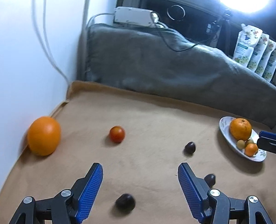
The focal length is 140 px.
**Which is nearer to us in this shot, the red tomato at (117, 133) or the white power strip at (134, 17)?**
red tomato

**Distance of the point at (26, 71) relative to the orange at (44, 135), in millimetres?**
117

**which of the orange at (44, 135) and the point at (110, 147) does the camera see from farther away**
point at (110, 147)

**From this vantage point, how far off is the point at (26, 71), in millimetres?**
176

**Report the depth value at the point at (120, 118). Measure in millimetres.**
328

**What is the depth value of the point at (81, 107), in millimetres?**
336

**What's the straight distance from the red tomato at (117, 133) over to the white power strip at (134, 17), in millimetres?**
322

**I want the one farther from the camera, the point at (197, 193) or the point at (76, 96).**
point at (76, 96)

